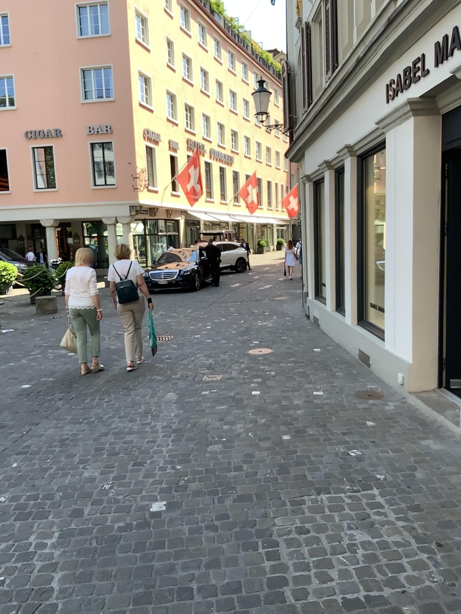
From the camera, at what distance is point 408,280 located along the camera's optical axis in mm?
4738

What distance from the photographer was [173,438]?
4.15m

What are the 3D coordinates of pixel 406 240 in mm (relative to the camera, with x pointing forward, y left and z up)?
(4750, -1610, 604)

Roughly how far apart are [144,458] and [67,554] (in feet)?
3.76

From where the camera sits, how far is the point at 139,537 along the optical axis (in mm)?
2797

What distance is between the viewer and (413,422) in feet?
13.6

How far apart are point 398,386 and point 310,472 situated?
196 centimetres

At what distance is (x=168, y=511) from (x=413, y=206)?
3.29 metres

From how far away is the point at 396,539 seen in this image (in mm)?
2613

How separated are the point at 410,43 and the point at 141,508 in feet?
13.6

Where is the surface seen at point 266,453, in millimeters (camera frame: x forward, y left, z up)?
(3754, -256, -1082)

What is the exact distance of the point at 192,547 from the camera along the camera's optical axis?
2674mm

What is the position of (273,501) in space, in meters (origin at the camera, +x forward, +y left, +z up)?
(3.07, -0.25, -1.17)

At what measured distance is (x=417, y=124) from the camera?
4445 millimetres

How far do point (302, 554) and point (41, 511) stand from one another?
64.1 inches

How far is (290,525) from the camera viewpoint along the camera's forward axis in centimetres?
280

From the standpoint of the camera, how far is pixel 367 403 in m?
4.68
